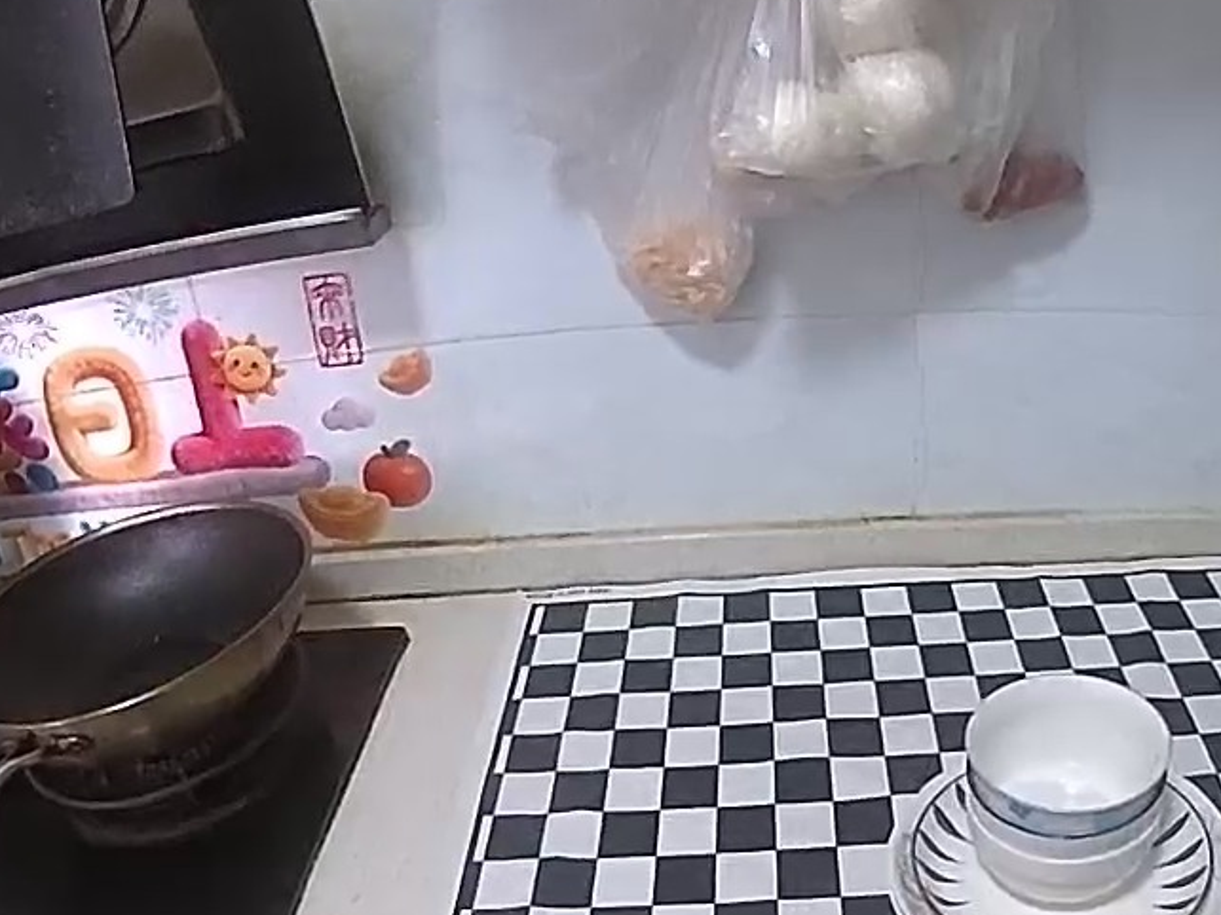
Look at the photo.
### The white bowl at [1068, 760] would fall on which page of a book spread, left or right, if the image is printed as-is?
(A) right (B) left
A

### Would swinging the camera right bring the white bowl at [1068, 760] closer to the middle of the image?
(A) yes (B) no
A

